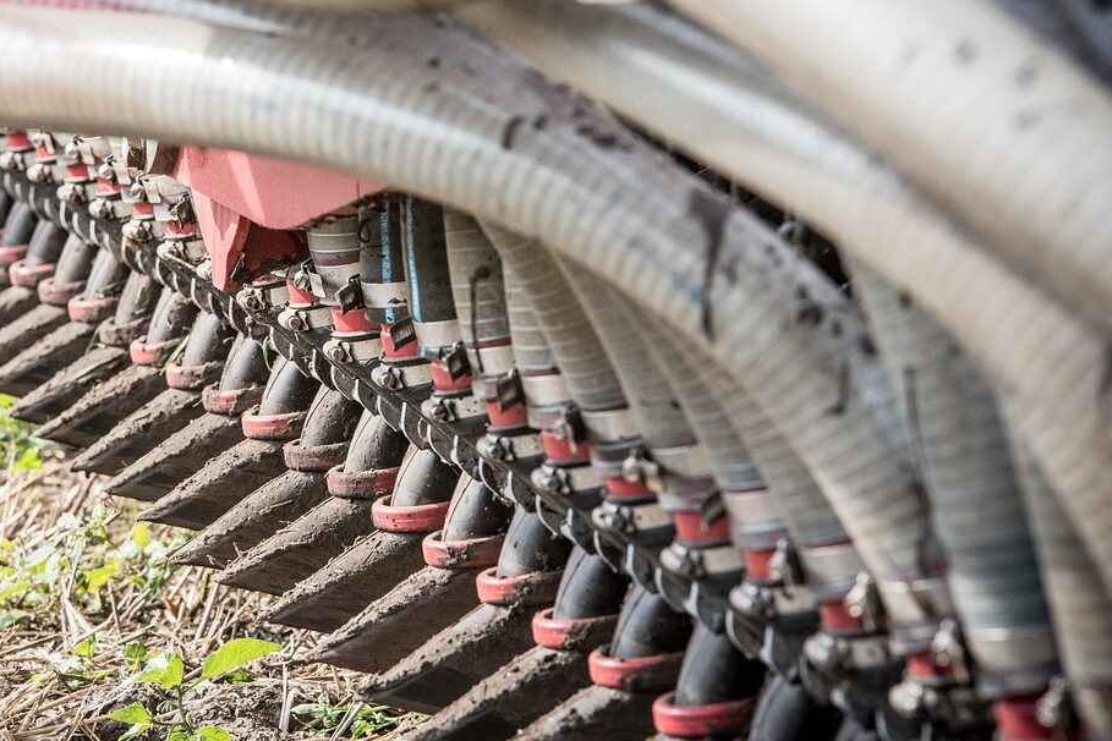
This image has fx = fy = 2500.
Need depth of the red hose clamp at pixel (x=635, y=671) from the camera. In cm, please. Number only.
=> 177.1
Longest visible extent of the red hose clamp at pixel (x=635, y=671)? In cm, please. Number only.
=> 6.0
